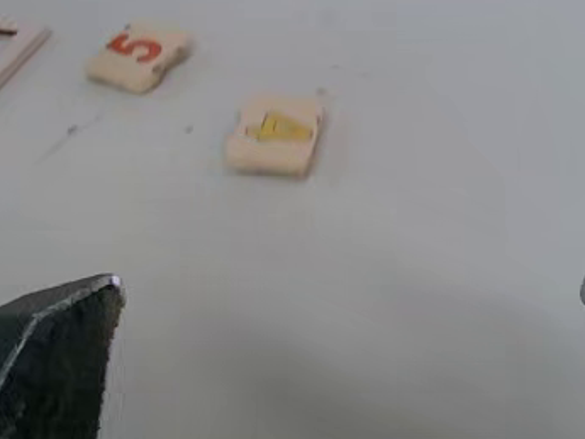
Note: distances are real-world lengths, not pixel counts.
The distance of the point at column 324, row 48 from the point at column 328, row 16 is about 26 mm.
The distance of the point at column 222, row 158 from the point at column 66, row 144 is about 51 mm.
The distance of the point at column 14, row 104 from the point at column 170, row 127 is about 58 mm.
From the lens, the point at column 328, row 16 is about 274 mm away.
